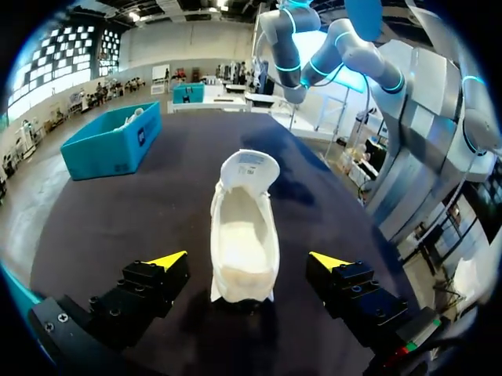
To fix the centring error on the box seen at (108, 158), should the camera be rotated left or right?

left

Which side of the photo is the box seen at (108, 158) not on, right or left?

right

